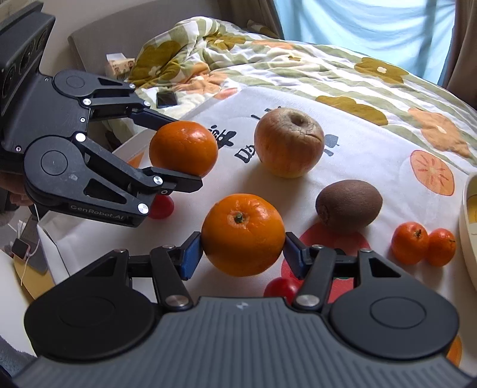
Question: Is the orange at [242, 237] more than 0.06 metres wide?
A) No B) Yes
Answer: A) No

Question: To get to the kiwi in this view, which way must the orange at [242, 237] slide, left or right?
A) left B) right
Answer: B) right

